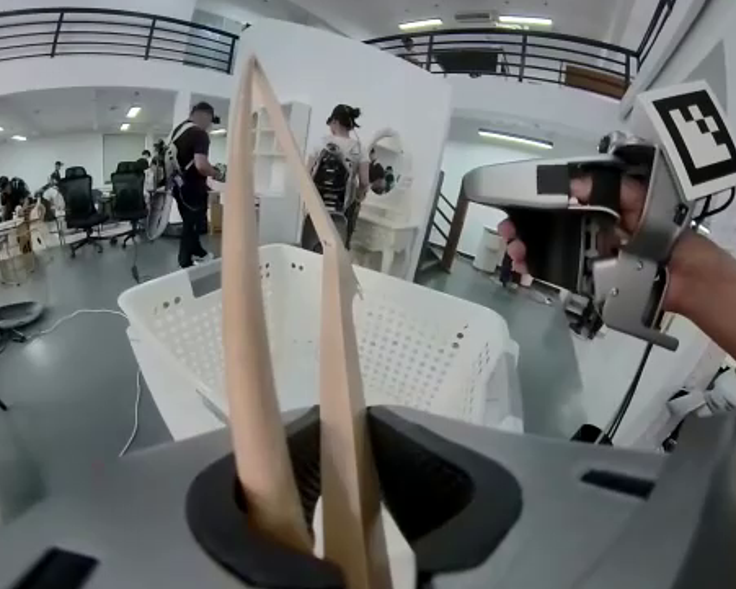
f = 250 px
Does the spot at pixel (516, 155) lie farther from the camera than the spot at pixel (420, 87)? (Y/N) Y
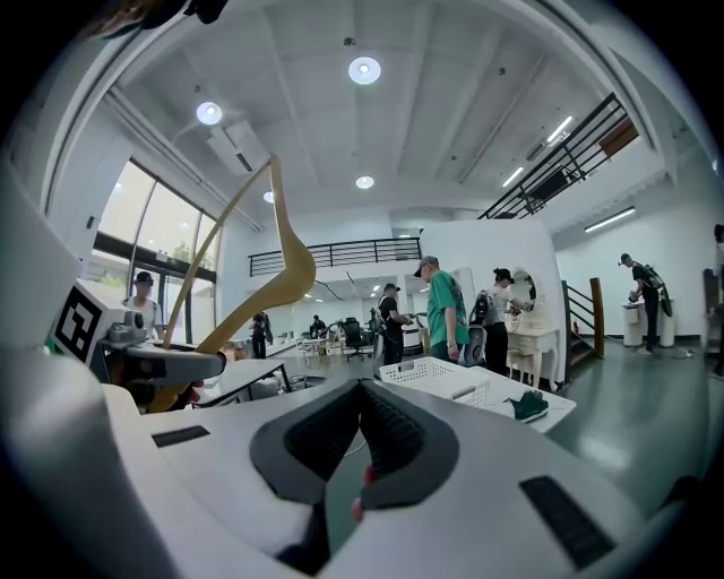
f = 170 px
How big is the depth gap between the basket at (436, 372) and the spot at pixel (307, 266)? Around 44 cm
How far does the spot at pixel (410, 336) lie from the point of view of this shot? Around 431 cm
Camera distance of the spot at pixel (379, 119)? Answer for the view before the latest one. Around 217 cm
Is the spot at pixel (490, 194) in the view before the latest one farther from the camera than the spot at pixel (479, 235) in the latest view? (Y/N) N
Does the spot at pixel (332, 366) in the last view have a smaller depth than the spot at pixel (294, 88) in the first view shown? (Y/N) N
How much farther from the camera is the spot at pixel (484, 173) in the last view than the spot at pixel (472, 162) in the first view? 96 cm
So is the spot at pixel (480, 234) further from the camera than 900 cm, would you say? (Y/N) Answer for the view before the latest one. N
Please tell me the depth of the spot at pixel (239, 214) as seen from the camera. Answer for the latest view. Around 450 cm
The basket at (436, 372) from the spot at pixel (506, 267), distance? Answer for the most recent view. Around 254 cm
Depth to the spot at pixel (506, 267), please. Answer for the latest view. Around 217 cm
